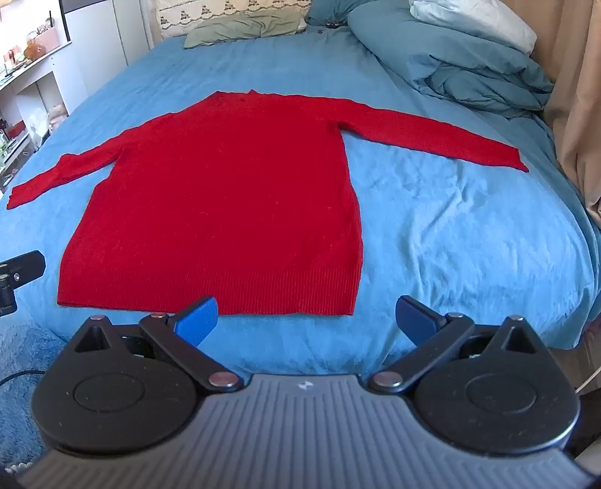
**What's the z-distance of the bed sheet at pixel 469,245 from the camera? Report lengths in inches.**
10.9 inches

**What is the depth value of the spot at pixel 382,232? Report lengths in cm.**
30.4 centimeters

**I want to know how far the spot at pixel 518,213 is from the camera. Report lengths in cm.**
30.7 centimeters

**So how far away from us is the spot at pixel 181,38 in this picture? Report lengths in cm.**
134.9 centimeters

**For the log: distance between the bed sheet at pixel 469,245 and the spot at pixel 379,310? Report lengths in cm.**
13.6 centimeters

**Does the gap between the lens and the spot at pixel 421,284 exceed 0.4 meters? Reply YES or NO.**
NO

